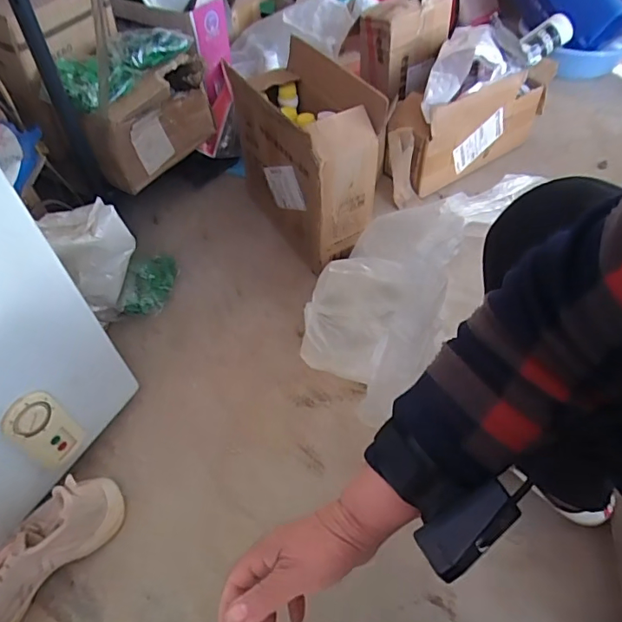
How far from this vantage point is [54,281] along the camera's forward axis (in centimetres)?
51.7

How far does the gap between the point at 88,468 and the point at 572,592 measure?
2.000ft

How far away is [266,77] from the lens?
0.845 metres

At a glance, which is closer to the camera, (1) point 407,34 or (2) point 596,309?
(2) point 596,309

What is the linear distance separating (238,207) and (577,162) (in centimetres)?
76.2

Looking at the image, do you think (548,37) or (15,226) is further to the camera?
(548,37)

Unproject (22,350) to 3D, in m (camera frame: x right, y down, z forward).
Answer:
(-0.304, 0.042, 0.513)

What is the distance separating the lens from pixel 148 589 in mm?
591

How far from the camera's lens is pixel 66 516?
0.561 m

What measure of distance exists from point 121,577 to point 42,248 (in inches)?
15.62

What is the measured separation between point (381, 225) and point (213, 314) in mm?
321

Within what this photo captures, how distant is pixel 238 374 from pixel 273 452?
13.4 centimetres

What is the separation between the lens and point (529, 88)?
0.935 metres

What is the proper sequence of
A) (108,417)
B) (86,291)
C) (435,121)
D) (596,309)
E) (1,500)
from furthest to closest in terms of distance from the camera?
1. (435,121)
2. (86,291)
3. (108,417)
4. (1,500)
5. (596,309)

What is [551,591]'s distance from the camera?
58.2cm

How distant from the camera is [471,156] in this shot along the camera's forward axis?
967 mm

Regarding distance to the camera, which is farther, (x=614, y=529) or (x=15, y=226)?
(x=614, y=529)

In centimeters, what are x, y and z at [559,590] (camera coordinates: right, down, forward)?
(27.7, 31.0, 58.1)

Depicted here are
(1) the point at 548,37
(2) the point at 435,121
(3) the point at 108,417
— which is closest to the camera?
(3) the point at 108,417

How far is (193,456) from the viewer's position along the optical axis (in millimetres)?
680

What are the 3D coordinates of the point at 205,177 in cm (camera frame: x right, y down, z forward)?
(-21.5, -27.1, 98.3)

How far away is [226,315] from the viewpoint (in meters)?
0.823

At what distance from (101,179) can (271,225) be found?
12.30 inches
